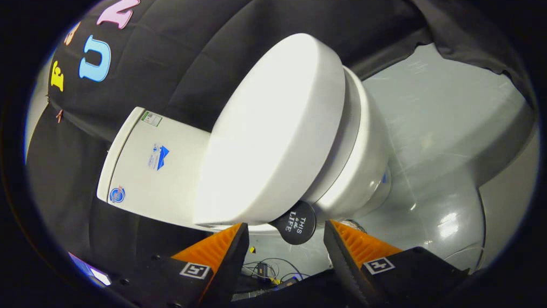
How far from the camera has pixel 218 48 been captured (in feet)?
1.680

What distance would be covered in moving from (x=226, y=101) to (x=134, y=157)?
1.564 ft

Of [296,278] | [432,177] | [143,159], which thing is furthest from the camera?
[296,278]

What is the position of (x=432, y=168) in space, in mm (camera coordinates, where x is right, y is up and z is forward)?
(375, -43, 294)

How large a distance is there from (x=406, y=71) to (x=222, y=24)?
0.655 metres

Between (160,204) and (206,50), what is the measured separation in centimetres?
59.8

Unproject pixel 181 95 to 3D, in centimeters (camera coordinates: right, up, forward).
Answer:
(-42.0, 29.5, 68.0)

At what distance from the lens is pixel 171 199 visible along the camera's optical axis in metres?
0.391

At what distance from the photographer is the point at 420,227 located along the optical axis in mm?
267

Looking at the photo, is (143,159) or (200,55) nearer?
(143,159)

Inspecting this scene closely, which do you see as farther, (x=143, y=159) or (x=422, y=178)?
(x=143, y=159)

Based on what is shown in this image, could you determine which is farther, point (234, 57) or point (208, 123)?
point (208, 123)

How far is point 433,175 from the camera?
11.34 inches

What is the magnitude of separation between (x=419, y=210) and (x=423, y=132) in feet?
0.763

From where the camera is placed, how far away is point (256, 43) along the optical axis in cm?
50.5

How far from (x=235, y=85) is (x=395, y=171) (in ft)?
2.165

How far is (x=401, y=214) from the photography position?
1.064 feet

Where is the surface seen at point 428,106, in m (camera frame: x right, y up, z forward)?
(0.425, 0.150, 0.331)

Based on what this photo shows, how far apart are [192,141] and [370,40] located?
0.743 metres

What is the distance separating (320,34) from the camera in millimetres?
462

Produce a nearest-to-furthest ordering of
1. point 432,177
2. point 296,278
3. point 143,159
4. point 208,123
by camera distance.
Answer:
point 432,177
point 143,159
point 296,278
point 208,123

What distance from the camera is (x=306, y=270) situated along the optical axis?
1.457 feet

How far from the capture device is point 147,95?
656 mm
